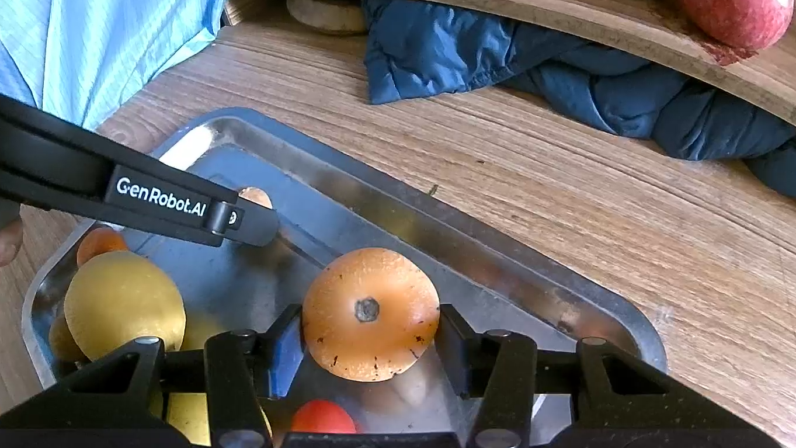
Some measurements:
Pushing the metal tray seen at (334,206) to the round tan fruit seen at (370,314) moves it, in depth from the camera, closer
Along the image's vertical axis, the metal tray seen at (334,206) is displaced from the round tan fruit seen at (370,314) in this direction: up.
